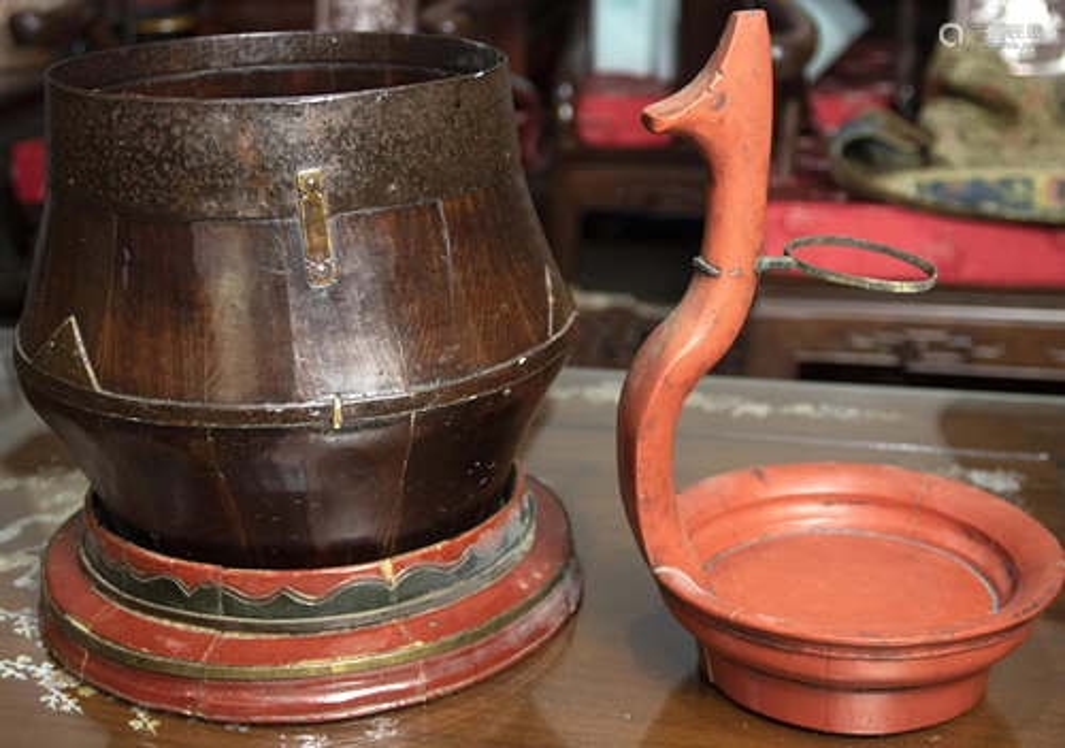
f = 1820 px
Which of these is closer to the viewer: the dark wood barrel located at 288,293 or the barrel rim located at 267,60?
dark wood barrel
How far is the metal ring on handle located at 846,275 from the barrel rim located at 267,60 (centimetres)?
46.4
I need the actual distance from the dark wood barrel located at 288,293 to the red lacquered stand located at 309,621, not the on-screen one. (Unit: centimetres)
19.5
